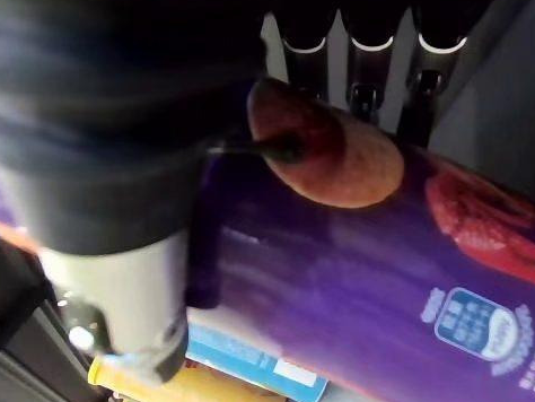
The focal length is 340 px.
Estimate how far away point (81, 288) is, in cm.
6.7
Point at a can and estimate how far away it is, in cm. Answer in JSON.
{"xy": [440, 294], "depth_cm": 7.8}
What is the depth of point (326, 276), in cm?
7.9
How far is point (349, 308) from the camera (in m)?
0.079
